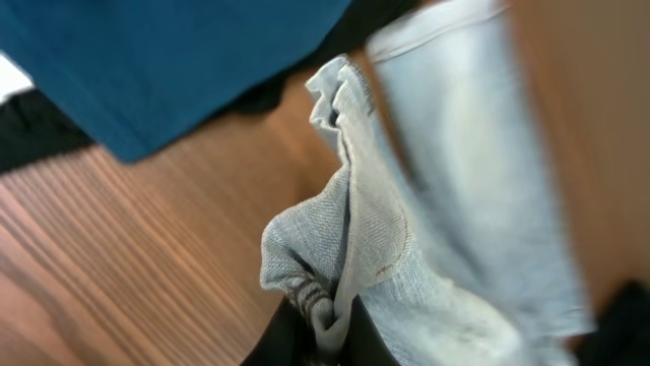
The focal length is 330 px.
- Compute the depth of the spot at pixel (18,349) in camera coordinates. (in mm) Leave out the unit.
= 266
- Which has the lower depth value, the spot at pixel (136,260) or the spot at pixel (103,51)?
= spot at pixel (103,51)
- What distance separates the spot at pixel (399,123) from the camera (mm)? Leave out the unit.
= 346
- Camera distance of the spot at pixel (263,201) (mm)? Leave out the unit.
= 329
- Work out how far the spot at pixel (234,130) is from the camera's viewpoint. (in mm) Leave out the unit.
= 313
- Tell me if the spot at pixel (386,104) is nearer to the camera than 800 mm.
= Yes.
